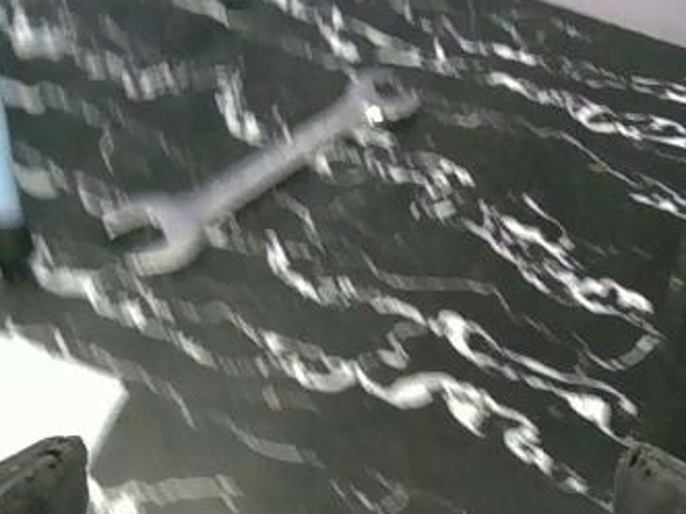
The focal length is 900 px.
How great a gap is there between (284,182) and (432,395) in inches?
6.22

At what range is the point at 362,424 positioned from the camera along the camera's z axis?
40.5cm

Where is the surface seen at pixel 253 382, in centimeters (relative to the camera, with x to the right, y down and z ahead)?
(-4.2, 5.9, 41.3)

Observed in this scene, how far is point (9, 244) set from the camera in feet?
1.42

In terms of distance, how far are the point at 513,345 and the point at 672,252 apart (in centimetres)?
13.0

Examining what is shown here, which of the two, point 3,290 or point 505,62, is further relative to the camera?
point 505,62

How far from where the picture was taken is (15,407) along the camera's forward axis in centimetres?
38.9

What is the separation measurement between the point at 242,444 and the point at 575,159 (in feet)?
0.95

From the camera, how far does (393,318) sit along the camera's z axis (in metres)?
0.45

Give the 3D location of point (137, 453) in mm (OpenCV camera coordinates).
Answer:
(-89, 85, 381)

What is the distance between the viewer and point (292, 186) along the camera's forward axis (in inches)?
20.03

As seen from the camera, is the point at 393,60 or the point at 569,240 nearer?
the point at 569,240

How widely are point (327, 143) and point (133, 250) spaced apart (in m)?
0.14

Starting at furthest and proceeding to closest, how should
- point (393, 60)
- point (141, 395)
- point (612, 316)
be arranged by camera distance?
point (393, 60) > point (612, 316) > point (141, 395)

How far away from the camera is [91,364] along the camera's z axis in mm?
410

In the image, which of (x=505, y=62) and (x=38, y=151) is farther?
(x=505, y=62)

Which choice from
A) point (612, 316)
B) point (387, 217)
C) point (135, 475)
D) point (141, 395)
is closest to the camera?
point (135, 475)

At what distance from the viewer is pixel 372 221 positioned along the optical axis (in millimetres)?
497

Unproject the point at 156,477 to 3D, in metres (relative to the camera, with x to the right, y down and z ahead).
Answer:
(-0.079, 0.094, 0.374)

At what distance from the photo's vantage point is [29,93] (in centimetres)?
53.7

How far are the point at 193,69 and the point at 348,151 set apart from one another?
0.12 metres

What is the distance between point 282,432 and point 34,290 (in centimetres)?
14.3

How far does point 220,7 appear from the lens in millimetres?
623
